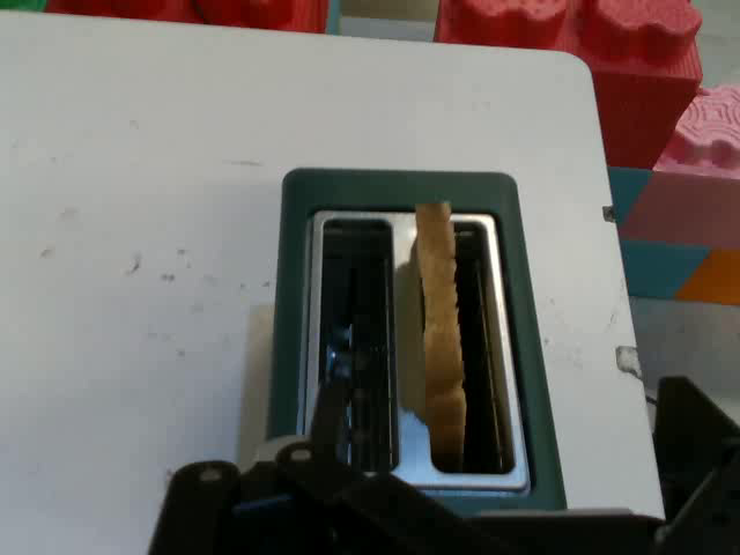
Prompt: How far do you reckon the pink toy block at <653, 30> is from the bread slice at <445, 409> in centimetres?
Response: Close to 64.4 cm.

